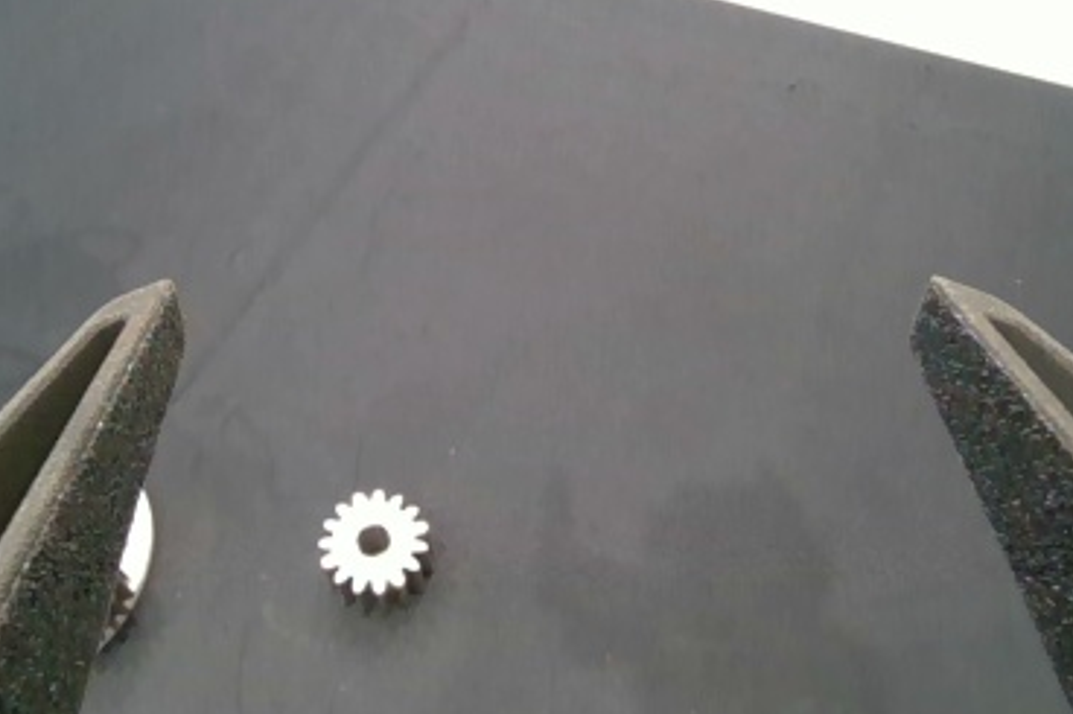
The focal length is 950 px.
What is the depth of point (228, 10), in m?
0.71
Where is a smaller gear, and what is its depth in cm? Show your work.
Position in the image: (374, 543)
Edges: (368, 498), (382, 605)
Apparent span = √((382 − 368)² + (605 − 498)²) = 108 px
True span ≈ 5.1 cm
Distance from the camera = focal length × true span ÷ apparent span = 950 × 5.1 ÷ 108 = 44.9 cm
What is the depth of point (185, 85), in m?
0.67
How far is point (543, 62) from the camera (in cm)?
66.0
